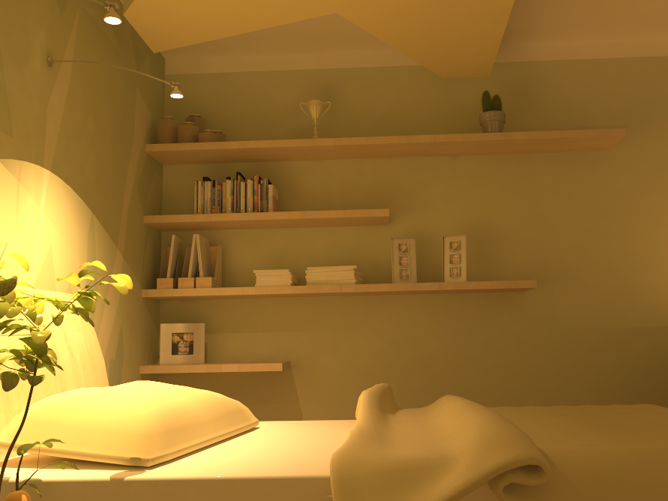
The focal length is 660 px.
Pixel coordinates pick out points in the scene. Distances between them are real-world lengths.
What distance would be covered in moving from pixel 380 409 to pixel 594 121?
97.4 inches

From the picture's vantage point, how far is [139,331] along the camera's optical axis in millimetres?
3525

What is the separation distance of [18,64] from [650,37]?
3.36 metres

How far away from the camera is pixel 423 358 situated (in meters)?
3.72

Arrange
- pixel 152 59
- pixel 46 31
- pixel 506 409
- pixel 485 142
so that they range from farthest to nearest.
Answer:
pixel 152 59 > pixel 485 142 > pixel 46 31 > pixel 506 409

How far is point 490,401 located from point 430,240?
96 centimetres

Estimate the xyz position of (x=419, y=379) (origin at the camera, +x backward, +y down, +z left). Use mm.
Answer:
(-3710, 717, -477)

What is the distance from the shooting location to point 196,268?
3692mm

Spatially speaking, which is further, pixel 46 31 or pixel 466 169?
pixel 466 169

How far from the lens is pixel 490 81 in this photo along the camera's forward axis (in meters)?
3.90

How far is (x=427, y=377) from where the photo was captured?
146 inches

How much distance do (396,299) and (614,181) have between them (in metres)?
1.43

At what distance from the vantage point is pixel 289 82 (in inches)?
157

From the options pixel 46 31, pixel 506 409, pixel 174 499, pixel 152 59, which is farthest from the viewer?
pixel 152 59

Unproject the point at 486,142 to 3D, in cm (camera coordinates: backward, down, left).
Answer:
(-359, -59, -83)

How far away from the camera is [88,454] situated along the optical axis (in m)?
1.71

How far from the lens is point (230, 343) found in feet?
12.5

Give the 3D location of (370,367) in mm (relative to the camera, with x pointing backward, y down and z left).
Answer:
(-3737, 654, -207)

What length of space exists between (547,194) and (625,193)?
0.44m

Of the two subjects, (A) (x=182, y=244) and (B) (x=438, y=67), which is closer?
(B) (x=438, y=67)

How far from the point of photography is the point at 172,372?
351 cm

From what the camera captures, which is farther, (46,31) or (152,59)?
(152,59)

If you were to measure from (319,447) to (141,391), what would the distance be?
1.87 feet
